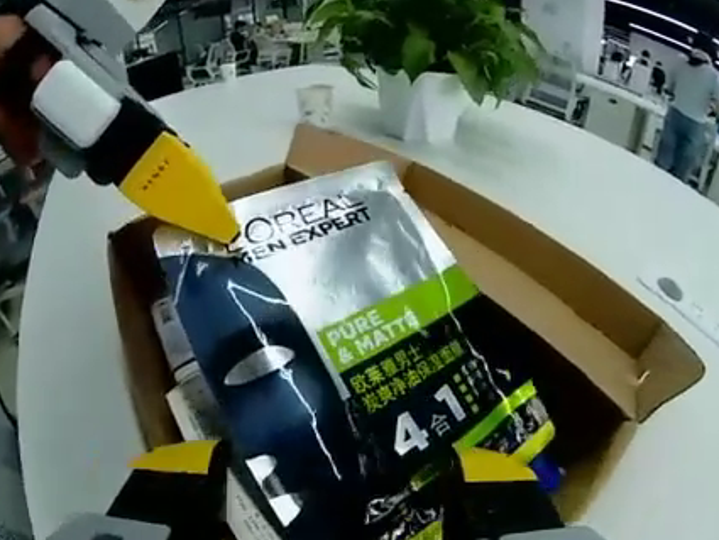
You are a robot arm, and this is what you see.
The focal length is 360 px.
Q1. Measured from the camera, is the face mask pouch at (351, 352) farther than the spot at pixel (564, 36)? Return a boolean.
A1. False

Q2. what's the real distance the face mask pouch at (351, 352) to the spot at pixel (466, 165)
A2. About 0.460 meters.

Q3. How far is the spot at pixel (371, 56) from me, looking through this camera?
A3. About 0.497 meters.

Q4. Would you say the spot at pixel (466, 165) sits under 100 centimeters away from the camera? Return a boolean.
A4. True

